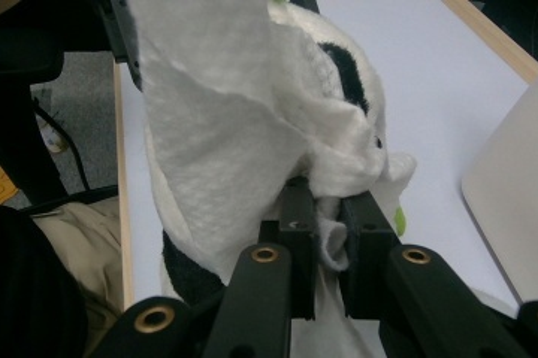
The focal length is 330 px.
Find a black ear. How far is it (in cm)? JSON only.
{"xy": [339, 55], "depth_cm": 10.3}
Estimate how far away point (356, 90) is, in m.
0.104
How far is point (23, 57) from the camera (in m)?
0.368
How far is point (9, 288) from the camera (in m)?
0.301
